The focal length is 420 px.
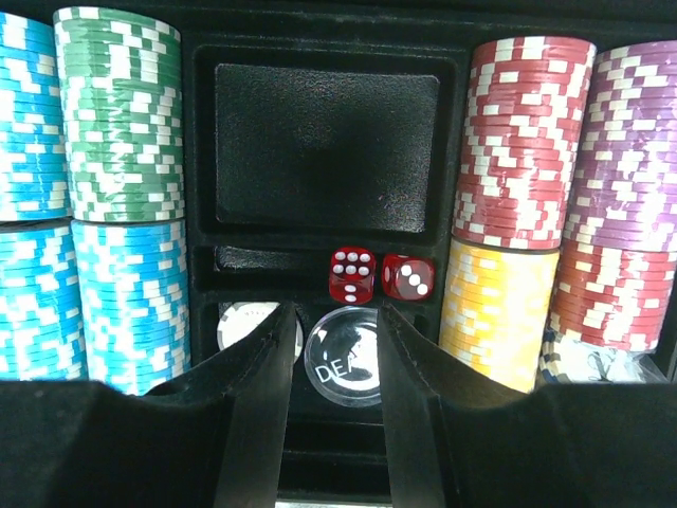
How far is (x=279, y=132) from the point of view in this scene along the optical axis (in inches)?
6.72

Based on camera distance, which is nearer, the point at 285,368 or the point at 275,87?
the point at 285,368

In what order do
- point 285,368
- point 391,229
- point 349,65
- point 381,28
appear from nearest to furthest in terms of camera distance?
1. point 285,368
2. point 381,28
3. point 349,65
4. point 391,229

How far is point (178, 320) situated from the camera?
0.164 metres

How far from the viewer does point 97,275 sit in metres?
0.146

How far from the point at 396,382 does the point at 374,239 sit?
0.273ft

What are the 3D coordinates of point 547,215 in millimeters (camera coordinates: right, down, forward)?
(71, -15, 141)

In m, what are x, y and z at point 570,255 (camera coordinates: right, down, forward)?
(0.089, -0.001, 0.157)

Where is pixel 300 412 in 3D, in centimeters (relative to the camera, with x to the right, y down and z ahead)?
(-1.9, 7.6, 20.5)

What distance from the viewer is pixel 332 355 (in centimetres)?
19.1

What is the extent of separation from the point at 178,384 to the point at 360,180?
0.121 m

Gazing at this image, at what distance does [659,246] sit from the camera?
141mm

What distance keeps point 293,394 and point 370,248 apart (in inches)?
3.33

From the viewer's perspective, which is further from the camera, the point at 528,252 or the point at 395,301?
the point at 395,301

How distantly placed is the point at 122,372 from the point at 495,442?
150 mm

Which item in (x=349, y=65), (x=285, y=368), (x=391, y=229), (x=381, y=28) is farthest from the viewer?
(x=391, y=229)

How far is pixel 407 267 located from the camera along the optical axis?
0.541ft

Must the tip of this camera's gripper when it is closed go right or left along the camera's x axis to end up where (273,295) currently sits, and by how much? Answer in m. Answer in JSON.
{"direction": "left", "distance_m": 0.027}

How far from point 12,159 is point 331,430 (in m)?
0.171

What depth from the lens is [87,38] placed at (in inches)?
5.01

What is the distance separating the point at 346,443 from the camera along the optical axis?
0.195m

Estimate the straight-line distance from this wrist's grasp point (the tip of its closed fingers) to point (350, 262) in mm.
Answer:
26

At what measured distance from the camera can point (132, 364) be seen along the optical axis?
0.155 metres

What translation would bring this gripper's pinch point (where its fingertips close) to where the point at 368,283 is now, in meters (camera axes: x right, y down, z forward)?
(0.013, -0.010, 0.017)

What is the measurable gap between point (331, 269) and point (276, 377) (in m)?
0.071

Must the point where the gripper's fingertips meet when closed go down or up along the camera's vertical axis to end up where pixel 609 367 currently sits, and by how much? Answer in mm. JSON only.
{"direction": "down", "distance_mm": 21}

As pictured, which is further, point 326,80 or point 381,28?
point 326,80
